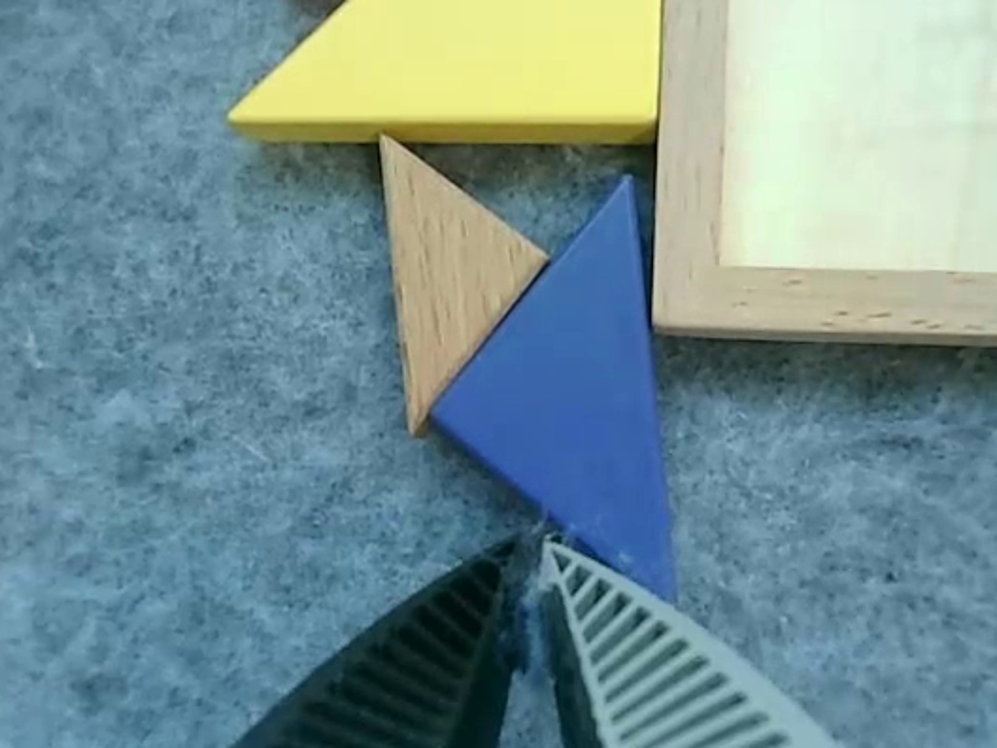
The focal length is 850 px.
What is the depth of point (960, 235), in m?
0.129
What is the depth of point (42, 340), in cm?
14.4
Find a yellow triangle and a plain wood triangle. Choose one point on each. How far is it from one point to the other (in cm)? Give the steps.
Yellow triangle: at (452, 55), depth: about 13.2 cm
Plain wood triangle: at (463, 267), depth: about 13.0 cm
Difference across the image: about 3.3 cm
Depth difference = 13.2 - 13.0 = 0.2 cm
Straight-line distance = sqrt(difference across the image^2 + depth difference^2) = sqrt(3.3^2 + 0.2^2) = 3.3 cm
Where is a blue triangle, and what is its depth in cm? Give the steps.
Location: (552, 403)
Edges: (432, 411), (654, 387)
Apparent size = sqrt((654 - 432)^2 + (411 - 387)^2) = 223 px
Actual size: about 3.3 cm
Depth = focal length * actual size / apparent size = 850 * 3.3 / 223 = 12.6 cm
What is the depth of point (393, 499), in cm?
13.6
